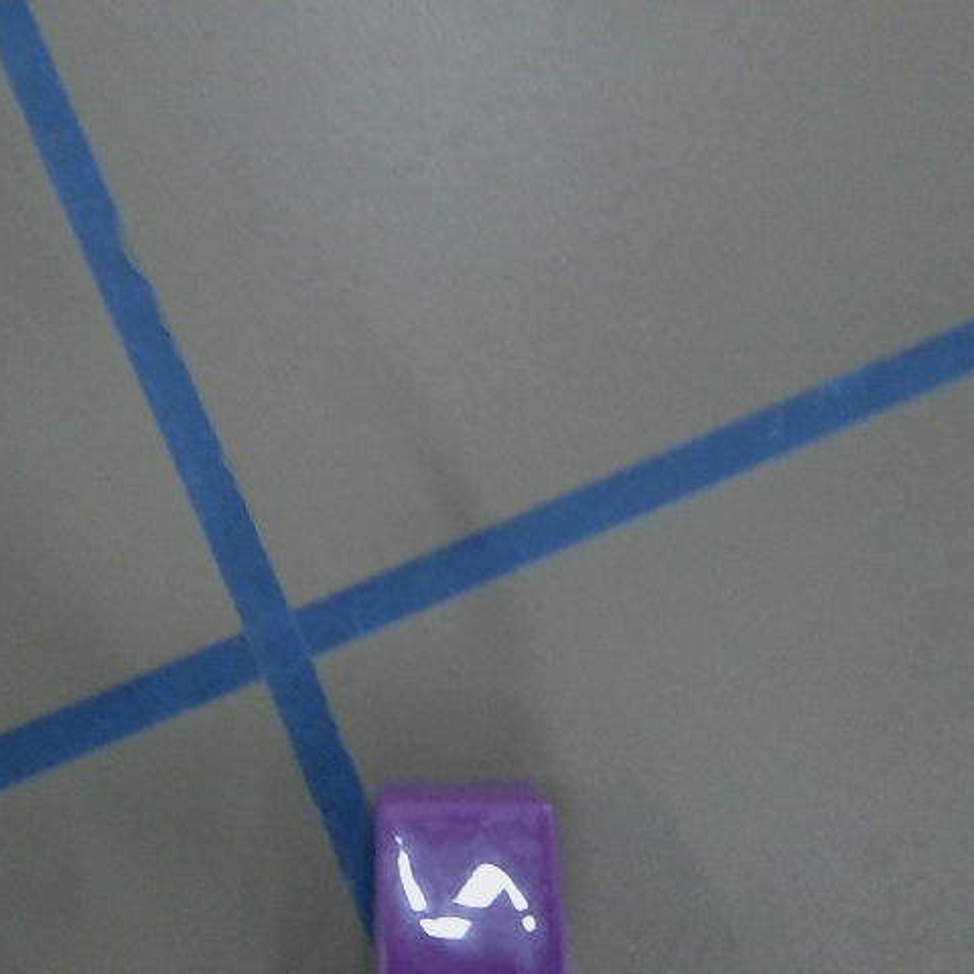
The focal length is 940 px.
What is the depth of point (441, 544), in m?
0.189
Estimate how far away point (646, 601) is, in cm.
18.8
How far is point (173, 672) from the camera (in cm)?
18.6
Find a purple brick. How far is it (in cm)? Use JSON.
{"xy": [467, 857], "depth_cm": 16.0}
